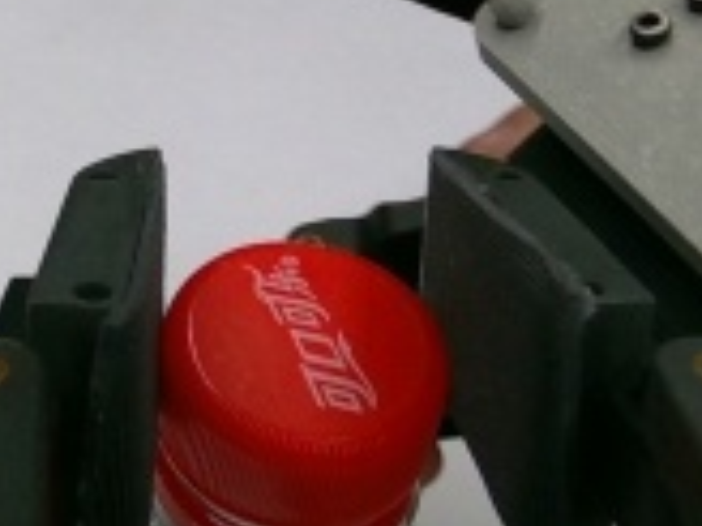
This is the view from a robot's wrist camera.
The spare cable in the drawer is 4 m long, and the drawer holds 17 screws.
Operator: Compared with the red cap seen at (297, 387), is point (164, 121) closer to the camera? Reply YES or NO.
Robot: NO
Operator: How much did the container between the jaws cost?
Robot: Can't tell from the photo
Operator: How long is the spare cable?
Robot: The spare cable is 4 m long.
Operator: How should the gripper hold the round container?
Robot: Grip its sides gently and keep it upright
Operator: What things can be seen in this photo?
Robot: A red-capped container, dark gripper jaws, a grey metal plate, a white surface
Operator: Quick one: point (438, 104) or point (455, 164), which is farther out from the camera?
Robot: point (438, 104)
